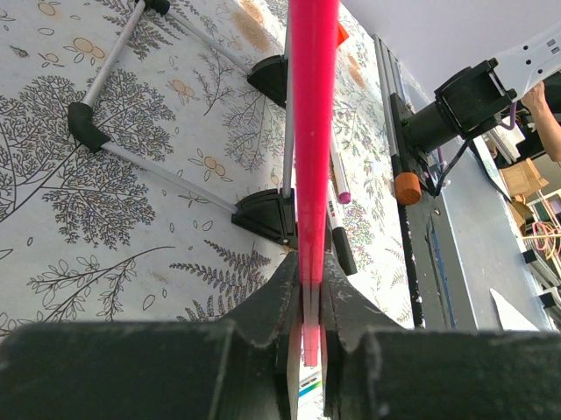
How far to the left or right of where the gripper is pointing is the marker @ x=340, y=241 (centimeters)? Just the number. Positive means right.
2.2
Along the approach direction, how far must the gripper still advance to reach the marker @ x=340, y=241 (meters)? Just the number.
0.099
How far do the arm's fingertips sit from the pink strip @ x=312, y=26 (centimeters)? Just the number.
10.8
